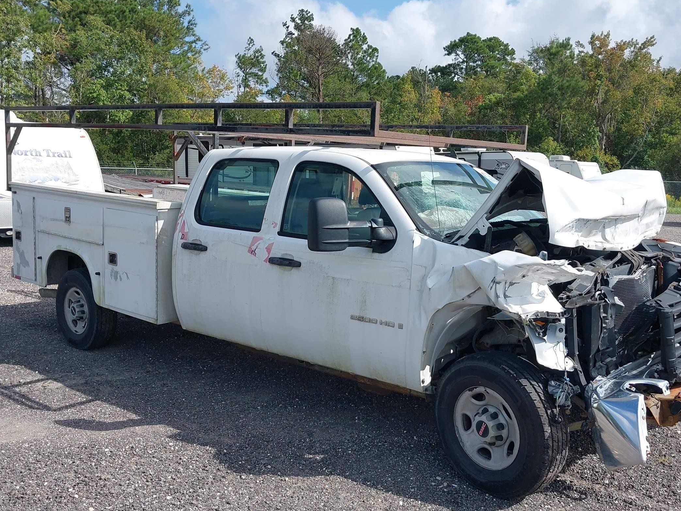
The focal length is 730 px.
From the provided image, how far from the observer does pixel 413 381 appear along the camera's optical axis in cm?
454

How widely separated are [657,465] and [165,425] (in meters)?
3.34

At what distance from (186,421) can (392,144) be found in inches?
113

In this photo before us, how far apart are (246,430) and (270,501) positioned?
3.50 ft

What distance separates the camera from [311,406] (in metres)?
5.64

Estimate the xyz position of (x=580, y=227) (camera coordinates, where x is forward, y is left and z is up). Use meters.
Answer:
(4.25, -1.40, 0.17)

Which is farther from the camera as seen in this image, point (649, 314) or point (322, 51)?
point (322, 51)

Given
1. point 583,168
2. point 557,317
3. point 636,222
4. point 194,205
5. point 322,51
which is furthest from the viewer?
point 322,51

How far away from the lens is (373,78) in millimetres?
46555

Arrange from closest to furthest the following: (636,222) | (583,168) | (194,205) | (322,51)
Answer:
(636,222)
(194,205)
(583,168)
(322,51)

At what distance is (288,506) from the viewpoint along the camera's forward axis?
406 cm

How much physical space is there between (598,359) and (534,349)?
55 centimetres

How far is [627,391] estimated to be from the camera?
406cm

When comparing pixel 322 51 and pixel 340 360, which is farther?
pixel 322 51

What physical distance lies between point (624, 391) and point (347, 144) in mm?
3952

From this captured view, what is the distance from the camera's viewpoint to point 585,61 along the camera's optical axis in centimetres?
4438

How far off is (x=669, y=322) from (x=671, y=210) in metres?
27.1

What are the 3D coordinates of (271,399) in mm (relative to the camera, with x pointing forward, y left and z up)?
(5798, 546, -1140)

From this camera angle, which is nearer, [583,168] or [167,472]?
[167,472]

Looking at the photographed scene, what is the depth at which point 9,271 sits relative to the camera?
1151cm

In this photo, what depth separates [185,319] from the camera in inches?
238

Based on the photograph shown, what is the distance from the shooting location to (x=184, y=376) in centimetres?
639

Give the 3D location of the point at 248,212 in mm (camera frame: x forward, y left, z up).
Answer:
(5626, 705, 331)
